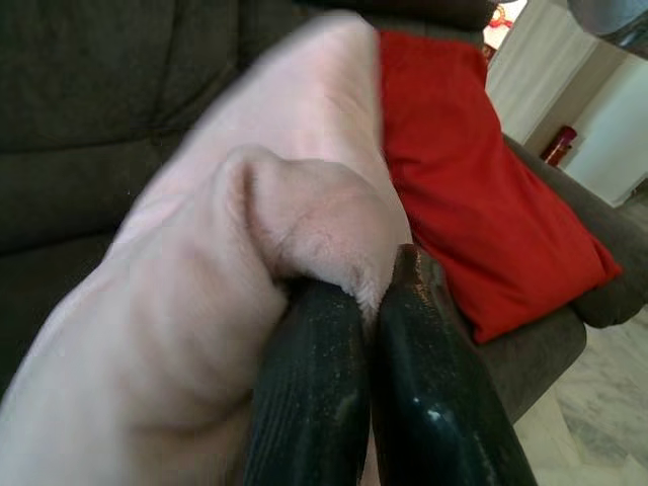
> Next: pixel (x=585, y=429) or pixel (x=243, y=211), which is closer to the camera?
pixel (x=243, y=211)
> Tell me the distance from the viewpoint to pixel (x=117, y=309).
approximately 0.080 meters
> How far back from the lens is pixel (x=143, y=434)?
approximately 0.075 meters
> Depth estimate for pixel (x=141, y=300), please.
approximately 0.077 meters
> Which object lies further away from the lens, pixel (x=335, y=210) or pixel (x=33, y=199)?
pixel (x=33, y=199)
